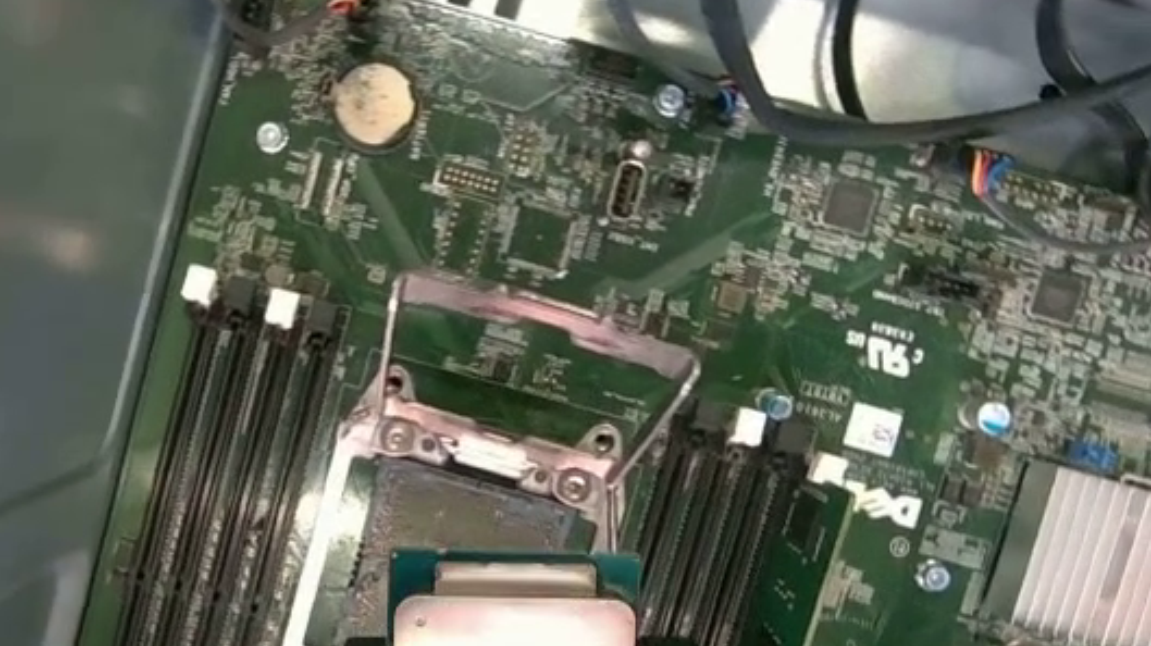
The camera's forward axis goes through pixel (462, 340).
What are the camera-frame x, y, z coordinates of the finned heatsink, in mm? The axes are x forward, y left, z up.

214, -157, -55

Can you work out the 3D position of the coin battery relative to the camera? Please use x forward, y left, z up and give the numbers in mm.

215, 22, 59

